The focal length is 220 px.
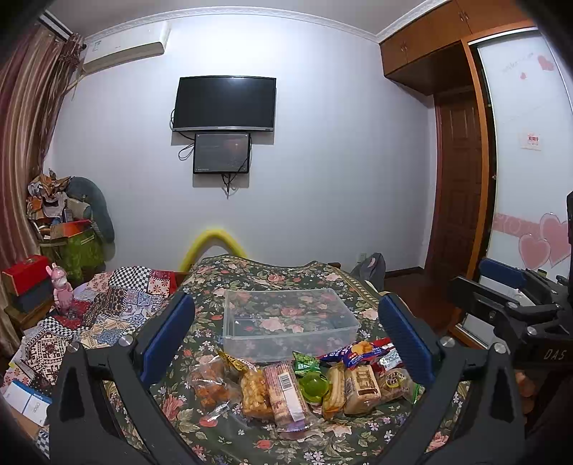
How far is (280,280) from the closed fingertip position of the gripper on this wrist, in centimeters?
68.7

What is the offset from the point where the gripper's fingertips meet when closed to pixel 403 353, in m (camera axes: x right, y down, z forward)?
(0.055, 0.023, -0.049)

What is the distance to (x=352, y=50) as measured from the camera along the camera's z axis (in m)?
1.478

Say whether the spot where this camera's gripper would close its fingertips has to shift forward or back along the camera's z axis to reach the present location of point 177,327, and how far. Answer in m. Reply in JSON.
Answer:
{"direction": "back", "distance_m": 0.045}

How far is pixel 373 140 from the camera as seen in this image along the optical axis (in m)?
1.725

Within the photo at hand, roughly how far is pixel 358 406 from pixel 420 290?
80.83 inches

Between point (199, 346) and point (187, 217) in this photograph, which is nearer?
point (199, 346)

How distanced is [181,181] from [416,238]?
231.7cm

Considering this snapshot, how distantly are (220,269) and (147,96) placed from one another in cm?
153.1

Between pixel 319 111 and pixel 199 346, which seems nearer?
pixel 199 346

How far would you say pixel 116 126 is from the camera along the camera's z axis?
1.191m

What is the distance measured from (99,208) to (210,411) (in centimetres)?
167.0

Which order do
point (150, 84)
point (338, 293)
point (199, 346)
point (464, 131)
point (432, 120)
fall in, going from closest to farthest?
point (199, 346)
point (338, 293)
point (150, 84)
point (464, 131)
point (432, 120)

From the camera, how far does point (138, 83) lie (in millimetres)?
1151

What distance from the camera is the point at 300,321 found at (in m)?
0.496

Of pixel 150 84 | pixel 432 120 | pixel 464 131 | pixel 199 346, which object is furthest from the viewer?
pixel 432 120

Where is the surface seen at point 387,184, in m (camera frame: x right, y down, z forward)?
(0.925, -0.435, 1.854)

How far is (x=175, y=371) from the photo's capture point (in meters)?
0.297

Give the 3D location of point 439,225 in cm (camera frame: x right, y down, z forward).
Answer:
(158.0, -5.4, 189.7)

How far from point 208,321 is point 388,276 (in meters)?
2.081

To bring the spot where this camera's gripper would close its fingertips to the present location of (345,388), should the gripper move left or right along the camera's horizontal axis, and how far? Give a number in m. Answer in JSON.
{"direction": "right", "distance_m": 0.089}

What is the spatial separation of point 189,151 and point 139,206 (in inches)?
22.59

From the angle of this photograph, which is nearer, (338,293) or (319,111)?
(338,293)

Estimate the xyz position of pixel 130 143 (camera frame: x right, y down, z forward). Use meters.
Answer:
(-1.194, -0.671, 1.265)

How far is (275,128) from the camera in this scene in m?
1.522

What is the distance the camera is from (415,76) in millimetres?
1419

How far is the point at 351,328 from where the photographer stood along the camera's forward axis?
14.65 inches
